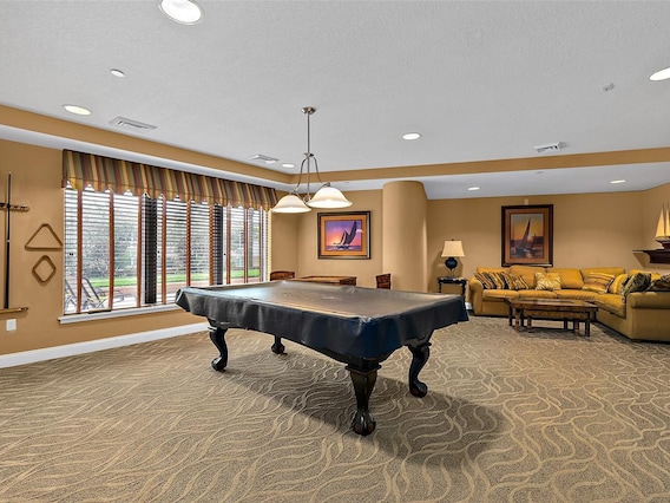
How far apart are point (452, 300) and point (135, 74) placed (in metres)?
2.91

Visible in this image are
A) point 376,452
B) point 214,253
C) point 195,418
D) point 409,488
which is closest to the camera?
point 409,488

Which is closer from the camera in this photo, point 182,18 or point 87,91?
point 182,18

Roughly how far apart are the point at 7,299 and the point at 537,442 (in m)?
4.87

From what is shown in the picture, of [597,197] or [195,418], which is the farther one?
[597,197]

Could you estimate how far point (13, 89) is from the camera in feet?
9.66

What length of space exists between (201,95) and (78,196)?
2.40 metres

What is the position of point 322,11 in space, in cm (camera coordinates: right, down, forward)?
(-6, -127, 189)

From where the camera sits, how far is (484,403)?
9.03ft

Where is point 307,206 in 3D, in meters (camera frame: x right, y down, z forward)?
(-0.28, -0.46, 3.66)

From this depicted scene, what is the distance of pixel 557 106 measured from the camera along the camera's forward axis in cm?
304

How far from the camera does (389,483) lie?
186 cm

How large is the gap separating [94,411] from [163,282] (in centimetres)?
251

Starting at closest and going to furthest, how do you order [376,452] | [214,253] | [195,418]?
[376,452], [195,418], [214,253]

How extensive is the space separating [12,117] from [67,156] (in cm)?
75

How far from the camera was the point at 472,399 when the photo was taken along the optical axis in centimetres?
282

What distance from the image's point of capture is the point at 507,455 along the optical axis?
205 cm

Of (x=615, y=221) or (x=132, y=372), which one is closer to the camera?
(x=132, y=372)

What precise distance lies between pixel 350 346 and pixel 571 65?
7.78 feet

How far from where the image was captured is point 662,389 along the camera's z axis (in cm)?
293

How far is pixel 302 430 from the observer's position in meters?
2.42

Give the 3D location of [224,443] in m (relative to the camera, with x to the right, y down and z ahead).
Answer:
(-0.69, 1.20, 2.27)

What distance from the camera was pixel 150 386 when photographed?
3.18 metres
